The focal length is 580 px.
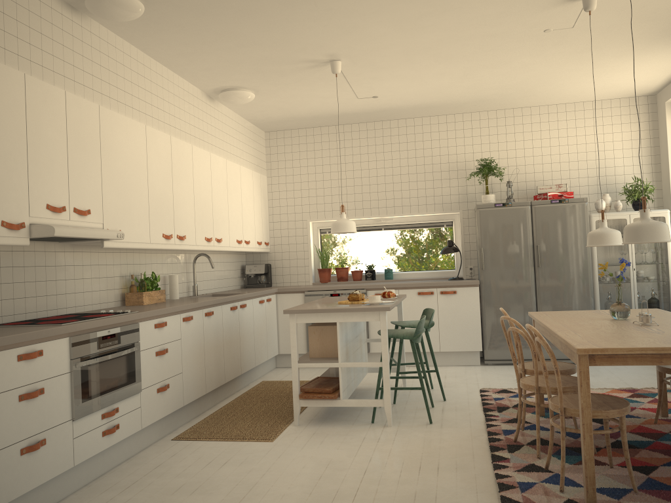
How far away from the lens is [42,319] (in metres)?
3.52

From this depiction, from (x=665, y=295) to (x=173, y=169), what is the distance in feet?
16.5

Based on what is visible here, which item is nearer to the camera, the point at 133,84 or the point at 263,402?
the point at 133,84

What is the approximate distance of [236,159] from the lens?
638 cm

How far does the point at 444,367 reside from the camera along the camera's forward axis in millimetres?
6355

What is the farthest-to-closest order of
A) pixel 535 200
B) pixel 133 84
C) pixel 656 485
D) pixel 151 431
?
1. pixel 535 200
2. pixel 133 84
3. pixel 151 431
4. pixel 656 485

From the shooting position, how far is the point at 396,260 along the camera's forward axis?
7.21 m

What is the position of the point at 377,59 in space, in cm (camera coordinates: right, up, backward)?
(36, 159, -493)

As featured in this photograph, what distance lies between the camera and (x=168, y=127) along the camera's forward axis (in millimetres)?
4861

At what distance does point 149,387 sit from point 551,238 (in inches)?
171

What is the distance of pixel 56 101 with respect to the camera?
136 inches

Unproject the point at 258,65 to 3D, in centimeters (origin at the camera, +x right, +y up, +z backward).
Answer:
(-65, 154, -494)

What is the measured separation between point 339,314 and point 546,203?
3.11 meters

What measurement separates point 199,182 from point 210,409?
80.3 inches

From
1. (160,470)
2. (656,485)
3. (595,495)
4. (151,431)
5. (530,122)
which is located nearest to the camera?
(595,495)

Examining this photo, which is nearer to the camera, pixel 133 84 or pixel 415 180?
pixel 133 84

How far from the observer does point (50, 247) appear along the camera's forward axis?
3839 millimetres

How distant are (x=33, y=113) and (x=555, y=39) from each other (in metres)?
3.84

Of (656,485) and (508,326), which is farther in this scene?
(508,326)

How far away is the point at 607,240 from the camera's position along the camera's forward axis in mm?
3731

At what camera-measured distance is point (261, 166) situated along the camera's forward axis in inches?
283

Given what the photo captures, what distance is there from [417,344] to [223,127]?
3078 mm

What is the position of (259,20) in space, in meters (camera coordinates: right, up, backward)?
(-0.53, 1.57, -4.03)
